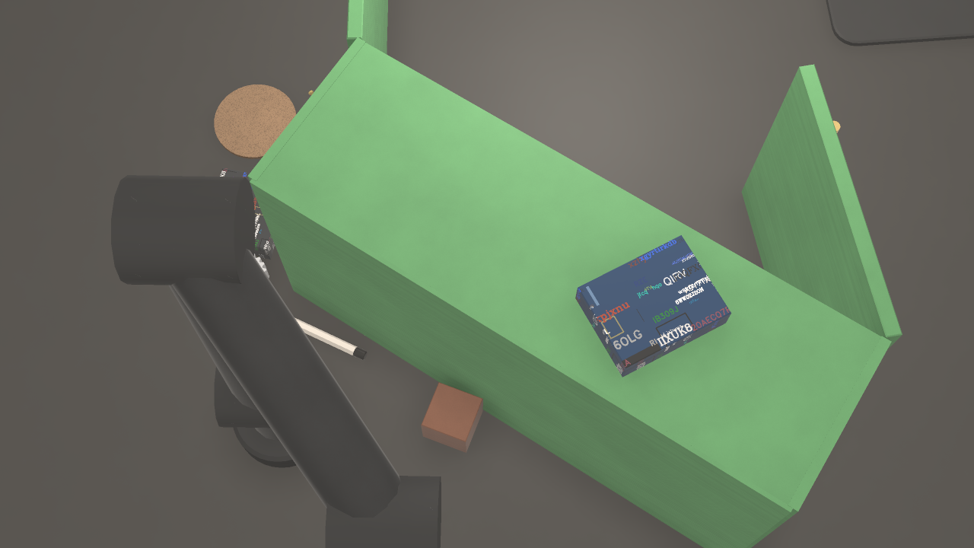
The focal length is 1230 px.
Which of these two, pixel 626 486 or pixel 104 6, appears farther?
pixel 104 6

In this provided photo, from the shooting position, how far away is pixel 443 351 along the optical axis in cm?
114.8

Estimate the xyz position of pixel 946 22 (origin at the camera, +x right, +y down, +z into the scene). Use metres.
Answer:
(0.526, -0.287, 1.407)

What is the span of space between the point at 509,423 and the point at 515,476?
0.052 meters

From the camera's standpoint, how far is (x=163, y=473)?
1.224 meters

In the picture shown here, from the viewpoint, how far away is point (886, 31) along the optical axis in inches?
55.22

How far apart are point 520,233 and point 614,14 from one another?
48.5 centimetres

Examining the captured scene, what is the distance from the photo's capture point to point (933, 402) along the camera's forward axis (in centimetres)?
125.5

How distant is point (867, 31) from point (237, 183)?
2.856 feet

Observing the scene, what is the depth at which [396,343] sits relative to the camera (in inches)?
48.38

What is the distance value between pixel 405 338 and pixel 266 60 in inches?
16.02

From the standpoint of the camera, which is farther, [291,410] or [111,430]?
[111,430]

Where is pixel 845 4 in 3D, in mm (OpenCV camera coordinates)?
(412, -309, 1415)

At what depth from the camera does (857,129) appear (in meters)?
1.368

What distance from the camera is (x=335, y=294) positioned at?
3.943ft

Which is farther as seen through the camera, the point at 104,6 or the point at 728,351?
the point at 104,6

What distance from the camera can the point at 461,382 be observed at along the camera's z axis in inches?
47.52
